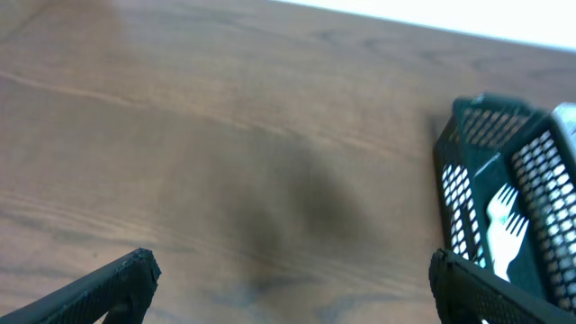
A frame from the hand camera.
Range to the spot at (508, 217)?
approximately 35.9 cm
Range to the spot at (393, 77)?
approximately 49.8 cm
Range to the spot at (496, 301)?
approximately 6.5 cm
